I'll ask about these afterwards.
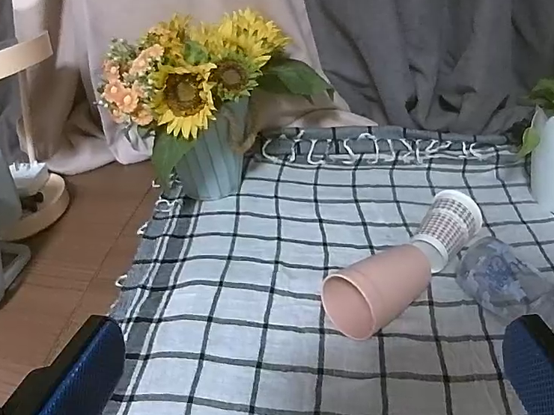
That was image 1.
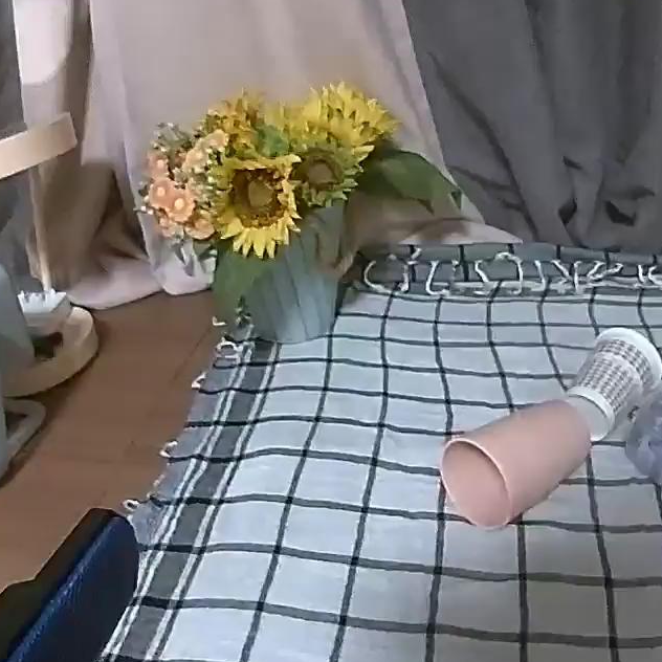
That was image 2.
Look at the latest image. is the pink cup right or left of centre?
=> Right.
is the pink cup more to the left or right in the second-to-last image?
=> Right.
